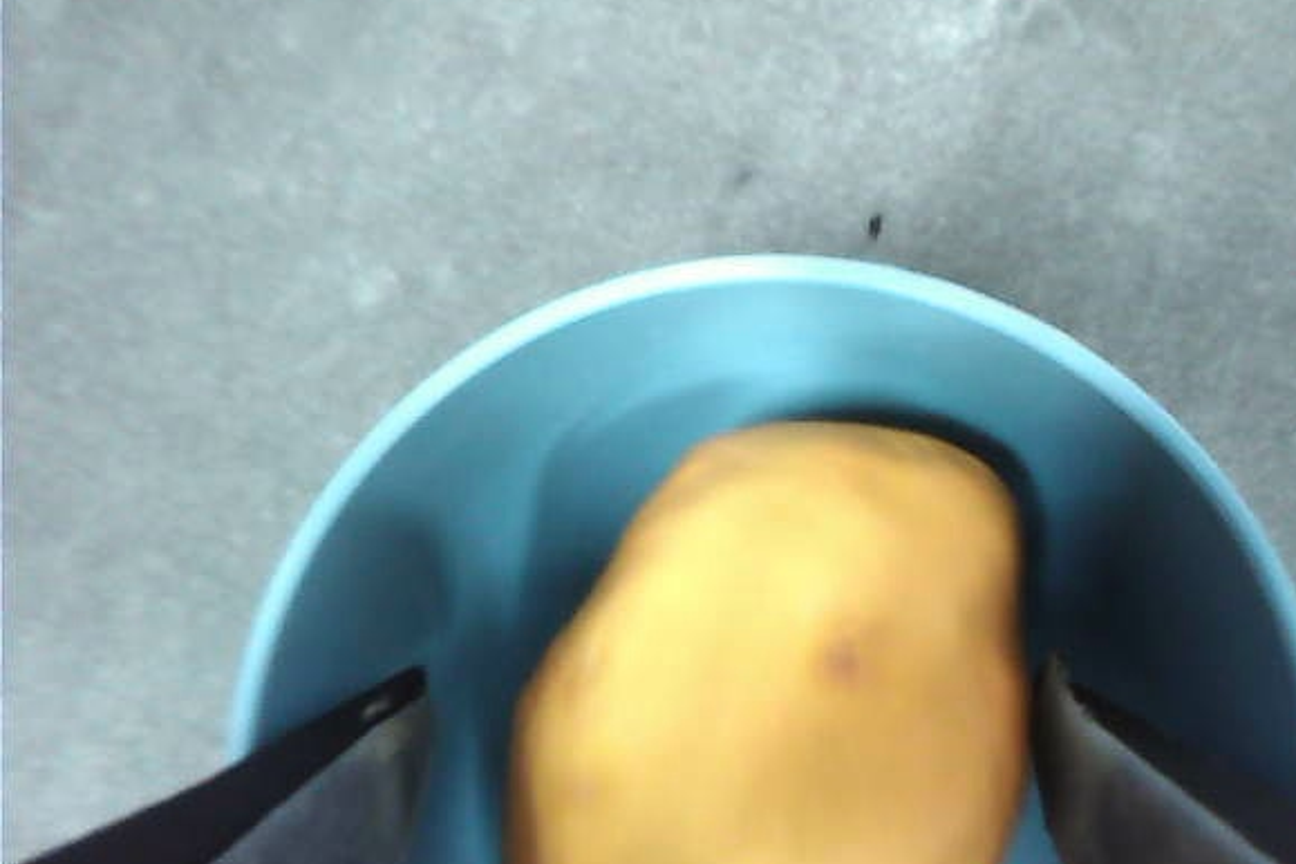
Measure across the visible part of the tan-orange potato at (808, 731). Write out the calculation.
Actual size ≈ 6.1 cm
Edge pixels: (513, 731), (1026, 731)
Size in the image = 1026 − 513 = 513 px
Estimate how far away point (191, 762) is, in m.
0.170
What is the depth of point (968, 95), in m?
0.176
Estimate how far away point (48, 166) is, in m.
0.181
